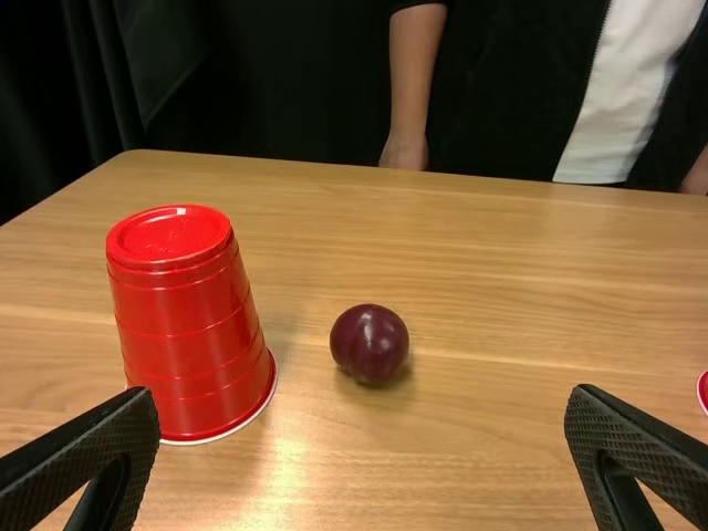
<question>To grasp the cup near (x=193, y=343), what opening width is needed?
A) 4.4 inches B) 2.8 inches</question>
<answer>B</answer>
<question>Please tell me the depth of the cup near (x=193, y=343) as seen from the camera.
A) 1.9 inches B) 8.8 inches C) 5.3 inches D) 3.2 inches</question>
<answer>B</answer>
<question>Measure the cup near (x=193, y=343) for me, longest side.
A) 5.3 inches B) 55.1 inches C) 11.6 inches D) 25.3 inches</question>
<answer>A</answer>
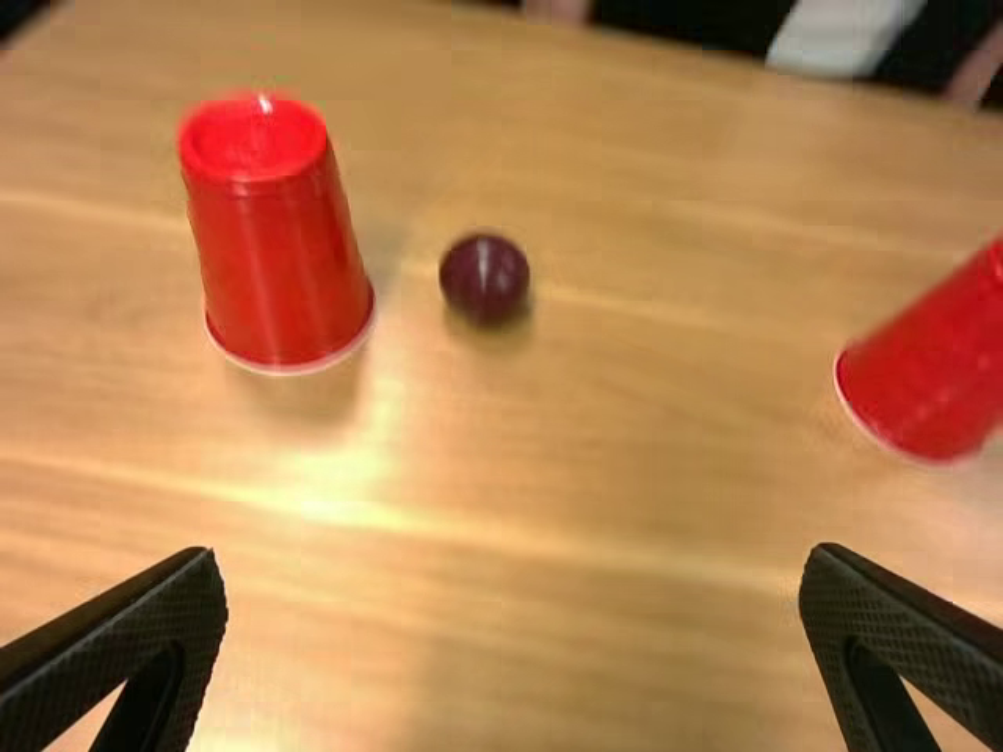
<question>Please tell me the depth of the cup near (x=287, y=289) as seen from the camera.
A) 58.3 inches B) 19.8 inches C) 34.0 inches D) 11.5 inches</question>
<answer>D</answer>
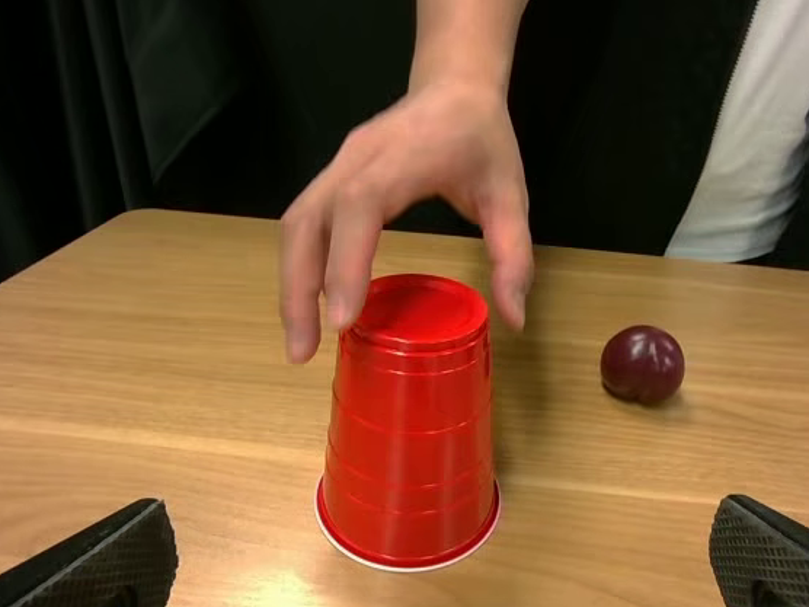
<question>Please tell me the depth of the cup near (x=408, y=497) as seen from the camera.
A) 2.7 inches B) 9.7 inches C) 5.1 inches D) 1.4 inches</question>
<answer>B</answer>
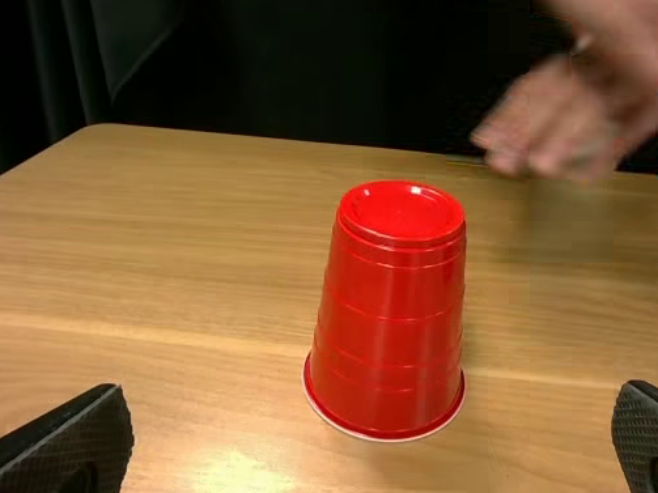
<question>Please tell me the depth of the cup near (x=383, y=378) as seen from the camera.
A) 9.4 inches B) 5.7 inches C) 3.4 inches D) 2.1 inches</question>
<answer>A</answer>
